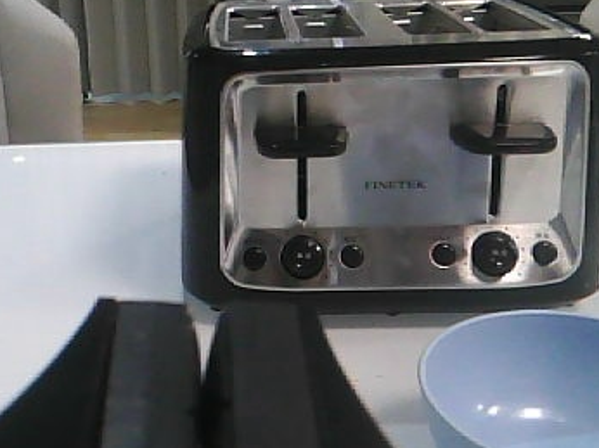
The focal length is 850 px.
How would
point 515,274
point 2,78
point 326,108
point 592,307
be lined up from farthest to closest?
point 2,78 → point 592,307 → point 515,274 → point 326,108

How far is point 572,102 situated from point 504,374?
16.7cm

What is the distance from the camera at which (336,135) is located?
49.1 cm

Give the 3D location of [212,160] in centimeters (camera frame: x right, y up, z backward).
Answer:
(-5.2, 3.8, -50.0)

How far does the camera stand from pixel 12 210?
2.386 feet

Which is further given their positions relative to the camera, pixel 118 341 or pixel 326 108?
pixel 326 108

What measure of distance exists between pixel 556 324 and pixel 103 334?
14.61 inches

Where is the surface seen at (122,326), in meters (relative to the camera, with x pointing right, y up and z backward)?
(-0.022, -0.013, -0.106)

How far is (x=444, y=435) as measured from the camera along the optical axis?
0.363m

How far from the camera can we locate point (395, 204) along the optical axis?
20.56 inches

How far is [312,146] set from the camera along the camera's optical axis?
0.485 metres

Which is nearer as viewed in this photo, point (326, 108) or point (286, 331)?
point (286, 331)

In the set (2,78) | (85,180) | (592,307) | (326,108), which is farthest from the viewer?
(2,78)

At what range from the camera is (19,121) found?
5.234 ft

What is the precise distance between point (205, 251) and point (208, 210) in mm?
27

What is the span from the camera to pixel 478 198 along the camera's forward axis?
524mm

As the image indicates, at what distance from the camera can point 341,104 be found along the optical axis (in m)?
0.496

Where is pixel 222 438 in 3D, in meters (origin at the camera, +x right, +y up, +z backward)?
(-0.008, -0.022, -0.089)

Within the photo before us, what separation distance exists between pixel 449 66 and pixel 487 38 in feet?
0.095

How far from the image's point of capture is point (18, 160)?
2.819ft

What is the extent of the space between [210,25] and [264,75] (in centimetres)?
12.5

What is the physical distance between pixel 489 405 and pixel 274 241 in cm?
15.9
